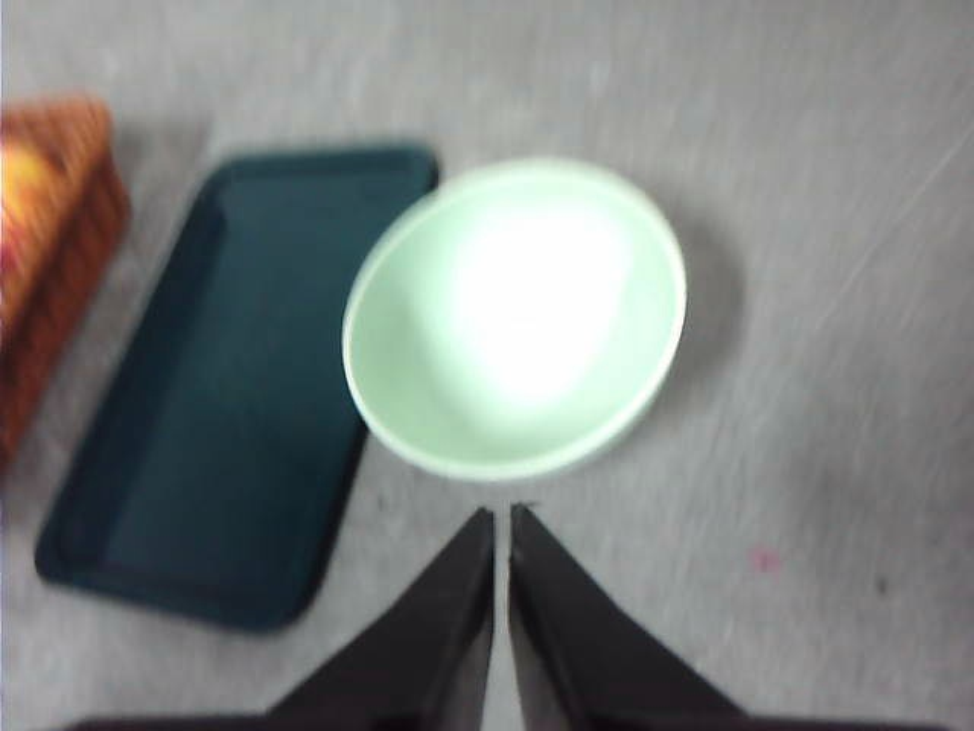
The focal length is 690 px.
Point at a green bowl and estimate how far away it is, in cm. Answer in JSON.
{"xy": [515, 311], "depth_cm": 33.1}
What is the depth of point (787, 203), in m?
0.308
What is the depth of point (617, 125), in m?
0.357
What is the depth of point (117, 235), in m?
0.435
